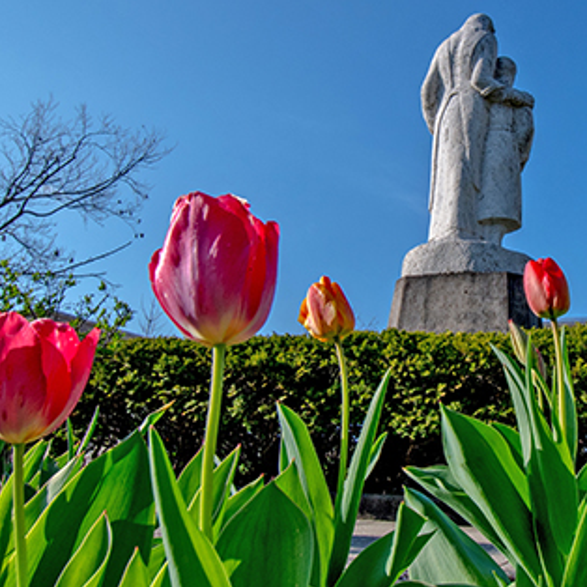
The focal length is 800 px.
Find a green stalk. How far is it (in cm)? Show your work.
Location: (210, 442)
Edges: (204, 533), (219, 344)
Apparent span = sqrt((219 - 204)^2 + (533 - 344)^2) = 190 px
Real span ≈ 10.0 cm
Distance = focal length * real span / apparent span = 800 * 10.0 / 190 = 42.1 cm
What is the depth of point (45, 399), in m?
0.435
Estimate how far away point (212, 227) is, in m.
0.416
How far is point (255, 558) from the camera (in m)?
0.427
